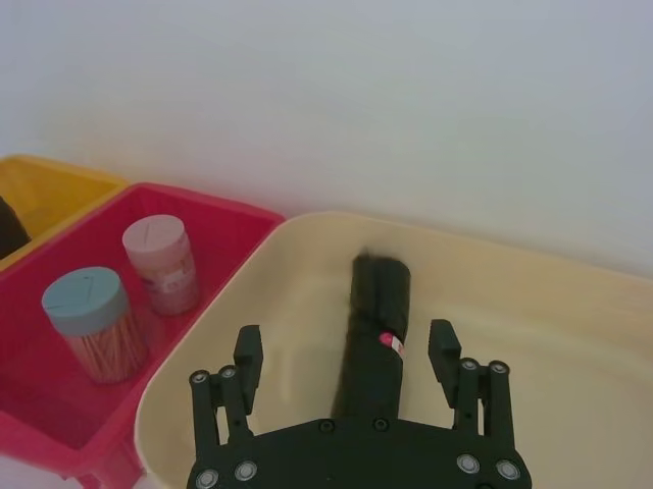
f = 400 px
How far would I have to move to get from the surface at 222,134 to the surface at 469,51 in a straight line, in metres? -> Roughly 0.237 m.
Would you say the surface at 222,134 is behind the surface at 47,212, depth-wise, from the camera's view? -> No
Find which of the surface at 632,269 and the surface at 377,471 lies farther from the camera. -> The surface at 632,269 sits farther back.
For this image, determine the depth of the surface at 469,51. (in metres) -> Around 0.275 m.
